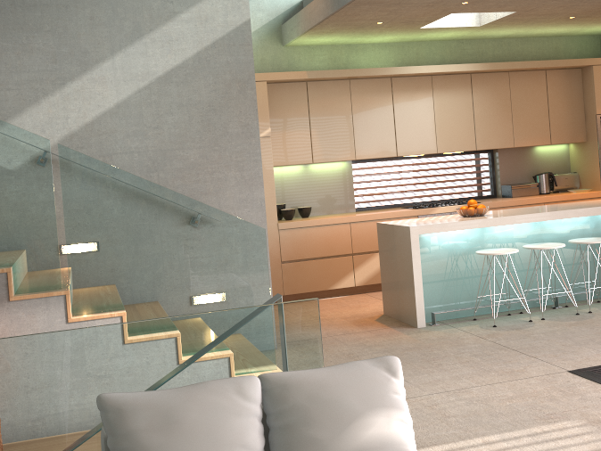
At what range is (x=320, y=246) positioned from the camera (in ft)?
29.1

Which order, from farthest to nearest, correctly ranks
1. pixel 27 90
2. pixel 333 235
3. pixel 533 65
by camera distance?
1. pixel 533 65
2. pixel 333 235
3. pixel 27 90

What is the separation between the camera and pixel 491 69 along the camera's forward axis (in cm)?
936

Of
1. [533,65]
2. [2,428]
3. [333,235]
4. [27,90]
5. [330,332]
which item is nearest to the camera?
[2,428]

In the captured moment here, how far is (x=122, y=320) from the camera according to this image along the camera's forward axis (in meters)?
4.92

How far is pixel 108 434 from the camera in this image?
230cm

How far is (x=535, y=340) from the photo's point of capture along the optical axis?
622 cm

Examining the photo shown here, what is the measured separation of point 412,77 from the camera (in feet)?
30.6

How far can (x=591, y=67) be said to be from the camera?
976cm

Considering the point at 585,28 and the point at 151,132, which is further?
the point at 585,28

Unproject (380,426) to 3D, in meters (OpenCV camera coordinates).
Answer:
(0.24, 0.61, 2.44)

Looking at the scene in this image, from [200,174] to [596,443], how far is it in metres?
3.65

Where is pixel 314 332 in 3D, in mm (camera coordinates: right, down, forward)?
(54, 416, 3124)

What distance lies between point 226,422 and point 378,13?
6.04 m

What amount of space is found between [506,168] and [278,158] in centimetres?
316

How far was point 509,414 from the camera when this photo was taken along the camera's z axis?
4555mm

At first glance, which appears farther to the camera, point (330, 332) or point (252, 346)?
point (330, 332)

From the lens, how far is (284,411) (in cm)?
243

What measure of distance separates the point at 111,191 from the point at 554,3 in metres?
5.16

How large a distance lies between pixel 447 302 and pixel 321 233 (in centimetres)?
204

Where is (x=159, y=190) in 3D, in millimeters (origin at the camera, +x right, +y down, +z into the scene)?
(-902, -226, 5028)

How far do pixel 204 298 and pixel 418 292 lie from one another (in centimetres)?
250

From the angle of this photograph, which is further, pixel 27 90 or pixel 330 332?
pixel 330 332
